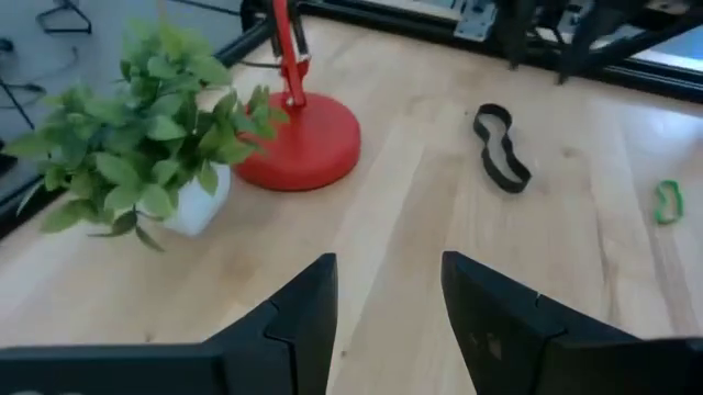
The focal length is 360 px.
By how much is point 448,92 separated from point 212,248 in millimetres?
375

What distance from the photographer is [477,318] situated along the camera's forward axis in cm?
8.2

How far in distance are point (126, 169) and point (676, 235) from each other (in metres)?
0.476

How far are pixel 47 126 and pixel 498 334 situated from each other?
0.798 ft

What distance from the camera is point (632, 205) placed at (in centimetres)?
37.1

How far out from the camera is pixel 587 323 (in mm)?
62

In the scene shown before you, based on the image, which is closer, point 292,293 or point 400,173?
point 292,293

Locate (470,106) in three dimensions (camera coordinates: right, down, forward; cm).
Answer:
(15.7, -12.7, 47.9)

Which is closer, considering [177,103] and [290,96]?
[177,103]

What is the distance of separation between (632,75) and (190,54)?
0.628m

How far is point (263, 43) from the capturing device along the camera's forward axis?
56.0 centimetres

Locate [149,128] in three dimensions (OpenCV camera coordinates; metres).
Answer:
(-0.119, -0.042, 0.205)

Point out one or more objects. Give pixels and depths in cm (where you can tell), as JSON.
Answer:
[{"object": "black rubber band", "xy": [500, 148]}, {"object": "small potted plant", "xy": [143, 143], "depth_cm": 21.9}, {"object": "green rubber band", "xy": [667, 202]}]

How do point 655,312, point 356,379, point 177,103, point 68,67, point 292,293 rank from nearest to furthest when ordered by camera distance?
point 292,293 < point 177,103 < point 356,379 < point 655,312 < point 68,67

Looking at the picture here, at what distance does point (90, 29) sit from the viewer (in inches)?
91.51

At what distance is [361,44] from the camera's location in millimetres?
583

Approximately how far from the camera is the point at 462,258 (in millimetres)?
100

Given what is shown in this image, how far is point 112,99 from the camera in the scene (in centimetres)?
19.8
